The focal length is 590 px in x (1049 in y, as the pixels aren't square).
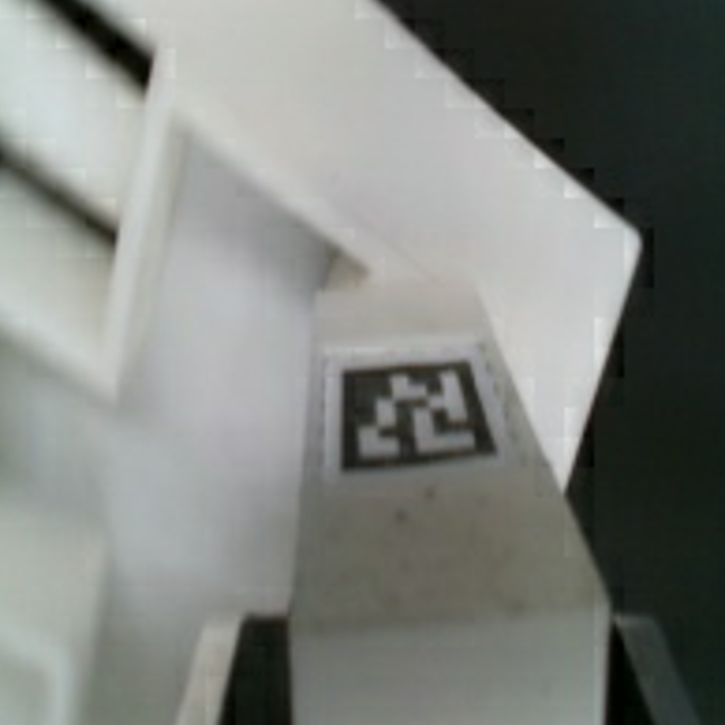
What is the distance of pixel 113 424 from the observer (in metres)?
0.14

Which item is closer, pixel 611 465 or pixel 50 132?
pixel 50 132

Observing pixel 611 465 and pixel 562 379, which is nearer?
pixel 562 379

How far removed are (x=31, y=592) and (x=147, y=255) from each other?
5.3cm

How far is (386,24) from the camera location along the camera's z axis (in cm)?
10.4

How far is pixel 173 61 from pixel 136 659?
92mm

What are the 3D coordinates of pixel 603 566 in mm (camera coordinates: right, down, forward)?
(67, 32, 161)

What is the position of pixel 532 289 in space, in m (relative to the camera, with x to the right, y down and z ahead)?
(0.033, -0.008, 0.115)

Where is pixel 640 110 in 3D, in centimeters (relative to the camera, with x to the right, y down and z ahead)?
(6.7, -3.4, 13.9)

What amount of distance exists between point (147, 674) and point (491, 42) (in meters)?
0.12

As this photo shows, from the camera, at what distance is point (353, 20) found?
0.10 meters

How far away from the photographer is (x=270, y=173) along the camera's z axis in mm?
108

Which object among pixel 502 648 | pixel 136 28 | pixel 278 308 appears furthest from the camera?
pixel 278 308

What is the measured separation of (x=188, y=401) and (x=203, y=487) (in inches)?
0.51

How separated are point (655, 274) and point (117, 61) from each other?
0.13 m

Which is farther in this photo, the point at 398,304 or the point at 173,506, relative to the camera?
the point at 173,506

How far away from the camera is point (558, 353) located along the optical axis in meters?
0.12

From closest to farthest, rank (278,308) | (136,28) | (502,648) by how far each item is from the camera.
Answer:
(502,648)
(136,28)
(278,308)

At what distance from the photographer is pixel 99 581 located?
144mm

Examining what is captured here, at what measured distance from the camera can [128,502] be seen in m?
0.15

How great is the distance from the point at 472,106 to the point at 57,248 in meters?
0.09

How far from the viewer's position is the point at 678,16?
135mm

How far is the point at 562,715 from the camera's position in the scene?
2.46 inches
